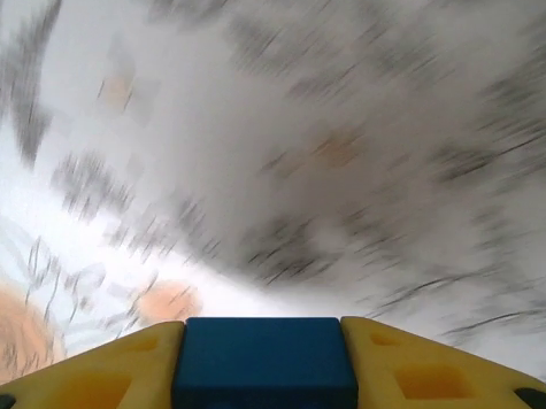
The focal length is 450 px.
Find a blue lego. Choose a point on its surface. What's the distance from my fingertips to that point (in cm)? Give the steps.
Where the fingertips would meet: at (261, 341), depth ≈ 9.3 cm
Blue lego: at (259, 383), depth ≈ 7.1 cm
Ahead = object depth − fingertip depth = 7.1 − 9.3 = -2.2 cm
Right of the fingertips ≈ -0.1 cm
Down from the fingertips ≈ -0.2 cm
Total distance = √(ahead² + right² + down²) = √((-2.2)² + (-0.1)² + (-0.2)²) = 2.2 cm
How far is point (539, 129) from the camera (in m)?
0.124
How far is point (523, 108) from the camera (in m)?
0.123
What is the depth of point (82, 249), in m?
0.135
